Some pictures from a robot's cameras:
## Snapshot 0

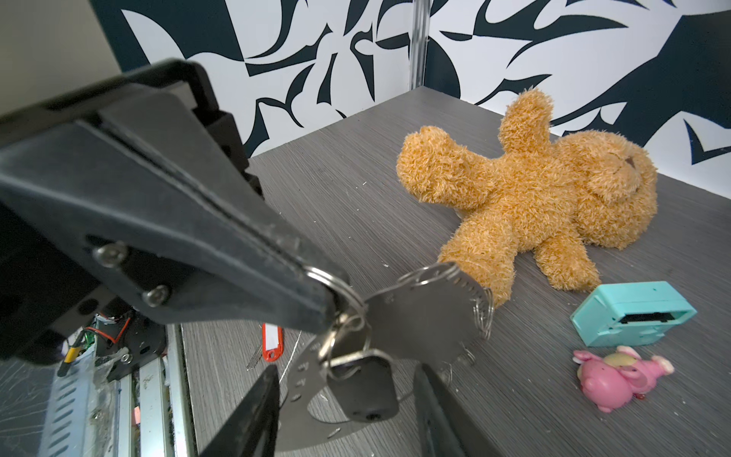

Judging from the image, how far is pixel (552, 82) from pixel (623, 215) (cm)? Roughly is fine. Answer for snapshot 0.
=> About 36 centimetres.
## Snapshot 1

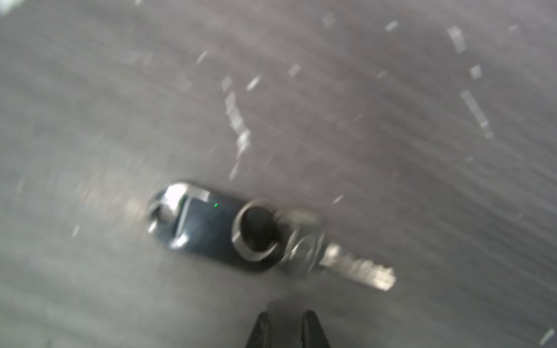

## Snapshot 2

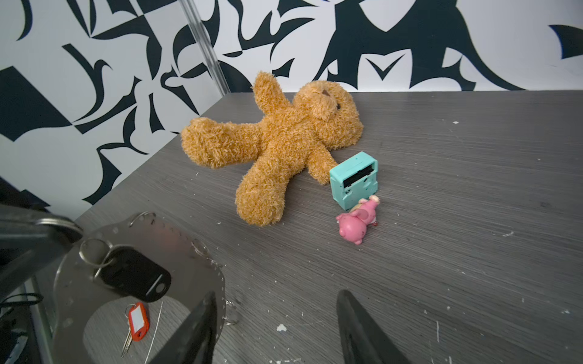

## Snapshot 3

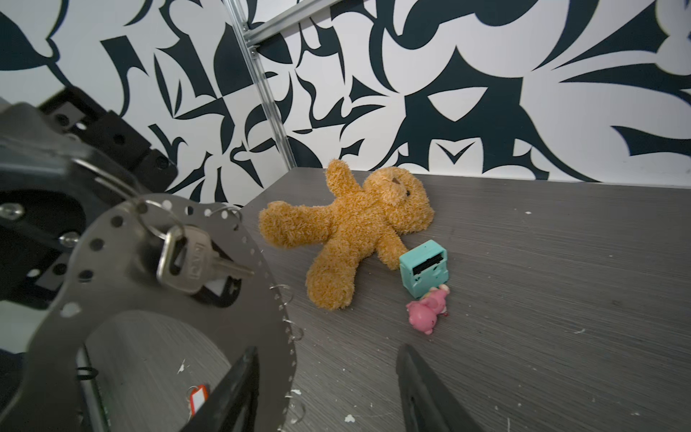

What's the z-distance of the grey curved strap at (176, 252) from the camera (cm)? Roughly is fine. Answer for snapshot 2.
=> Somewhere near 16 centimetres.
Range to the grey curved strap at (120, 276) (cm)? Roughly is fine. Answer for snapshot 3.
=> Roughly 9 centimetres from the viewpoint.
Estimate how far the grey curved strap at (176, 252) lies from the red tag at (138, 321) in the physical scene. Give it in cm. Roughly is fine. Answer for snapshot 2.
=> Roughly 21 centimetres in a straight line.
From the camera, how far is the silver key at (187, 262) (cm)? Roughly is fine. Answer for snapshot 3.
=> Around 9 centimetres.
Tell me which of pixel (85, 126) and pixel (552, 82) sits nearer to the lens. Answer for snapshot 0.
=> pixel (85, 126)
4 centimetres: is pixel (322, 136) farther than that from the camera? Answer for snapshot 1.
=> Yes
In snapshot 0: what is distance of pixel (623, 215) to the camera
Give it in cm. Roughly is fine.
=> Around 29 centimetres.
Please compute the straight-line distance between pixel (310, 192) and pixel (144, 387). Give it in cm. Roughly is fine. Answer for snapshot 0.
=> They're about 33 centimetres apart.
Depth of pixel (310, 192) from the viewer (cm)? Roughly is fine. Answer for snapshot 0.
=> The camera is 47 centimetres from pixel (310, 192).
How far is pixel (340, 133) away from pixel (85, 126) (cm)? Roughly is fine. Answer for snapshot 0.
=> I get 58 centimetres.
